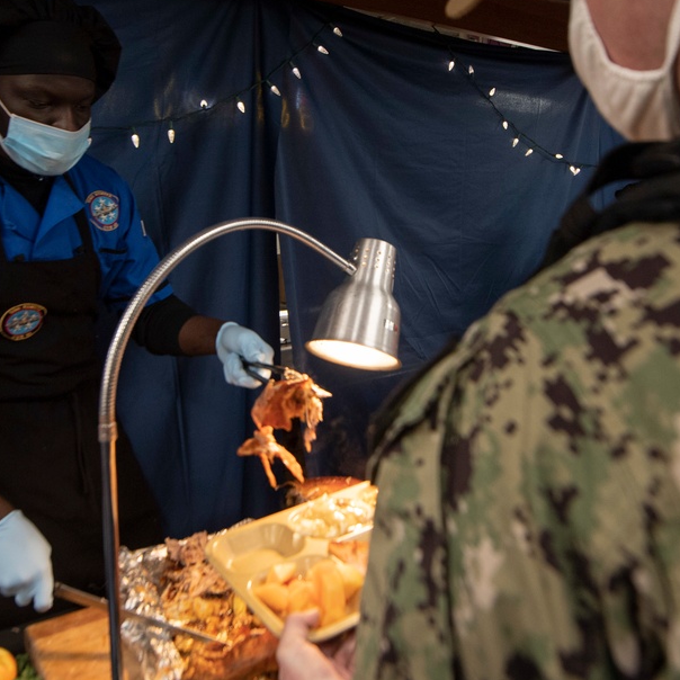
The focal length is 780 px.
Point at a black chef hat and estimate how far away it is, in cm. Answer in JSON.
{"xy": [24, 43], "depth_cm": 106.2}
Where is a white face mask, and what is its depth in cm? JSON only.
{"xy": [589, 52], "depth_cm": 52.9}
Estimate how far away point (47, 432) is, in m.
1.21
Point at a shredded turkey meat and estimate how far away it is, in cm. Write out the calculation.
Pixel: (284, 417)
Edges: (265, 473), (302, 373)
Size in pixels = √((302 − 265)² + (473 − 373)²) = 107 px
Physical size ≈ 15.6 cm
Depth = focal length × physical size ÷ size in pixels = 780 × 15.6 ÷ 107 = 113.7 cm
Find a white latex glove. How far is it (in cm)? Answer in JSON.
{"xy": [16, 561], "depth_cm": 92.6}
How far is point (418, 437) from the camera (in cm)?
46.7
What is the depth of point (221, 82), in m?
1.51
